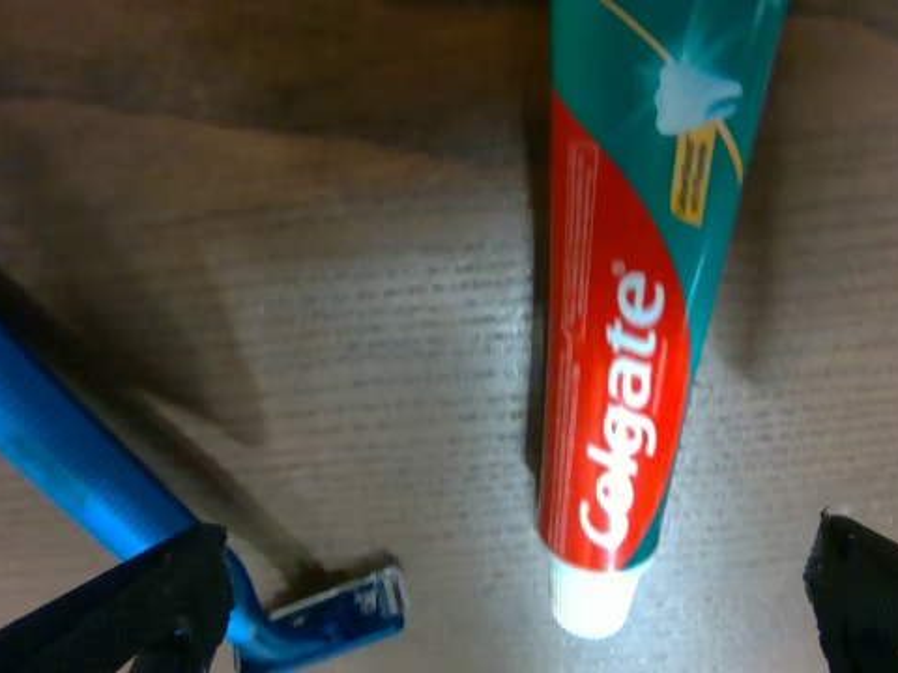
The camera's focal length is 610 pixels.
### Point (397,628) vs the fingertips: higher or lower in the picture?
lower

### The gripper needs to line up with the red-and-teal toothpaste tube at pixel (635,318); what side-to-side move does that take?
right 0.7 in

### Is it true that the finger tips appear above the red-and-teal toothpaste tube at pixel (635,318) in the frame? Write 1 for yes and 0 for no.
0

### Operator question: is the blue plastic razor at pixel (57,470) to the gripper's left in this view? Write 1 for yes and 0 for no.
1

